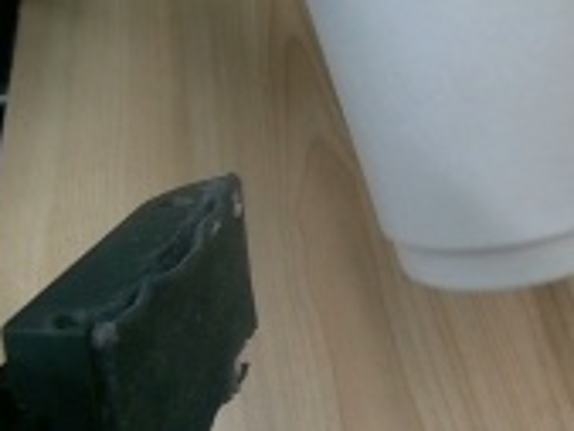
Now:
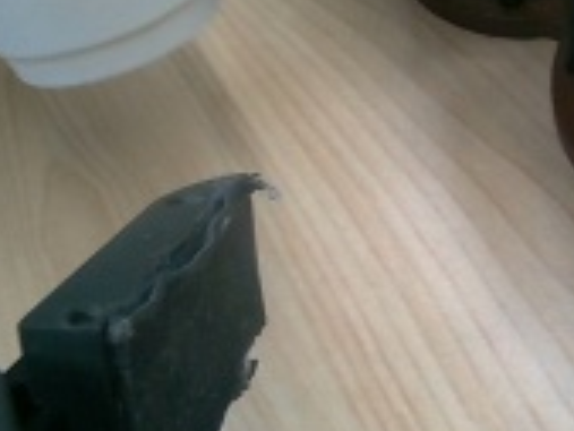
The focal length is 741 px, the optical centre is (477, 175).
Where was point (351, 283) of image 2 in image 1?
out of view
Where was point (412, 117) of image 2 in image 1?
out of view
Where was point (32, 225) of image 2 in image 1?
[289, 195]
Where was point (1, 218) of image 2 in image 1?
[262, 181]
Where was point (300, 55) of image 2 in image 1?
hidden
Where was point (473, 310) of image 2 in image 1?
out of view
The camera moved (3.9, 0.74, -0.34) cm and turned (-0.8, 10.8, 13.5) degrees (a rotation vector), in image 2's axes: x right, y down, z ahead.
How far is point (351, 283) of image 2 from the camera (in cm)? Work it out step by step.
Match in image 1: out of view, so can't triangulate
Depth by eye ≈ 21.5 cm
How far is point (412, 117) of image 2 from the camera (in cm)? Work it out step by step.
Match in image 1: out of view, so can't triangulate
Depth by eye ≈ 24.5 cm
